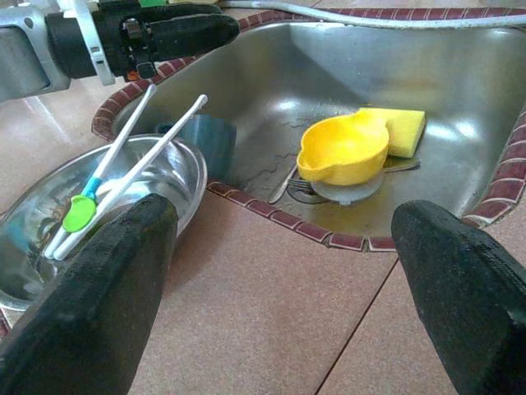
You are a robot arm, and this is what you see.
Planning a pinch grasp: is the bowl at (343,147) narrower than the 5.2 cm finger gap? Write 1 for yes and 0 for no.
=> 0
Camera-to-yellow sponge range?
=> approximately 44.5 cm
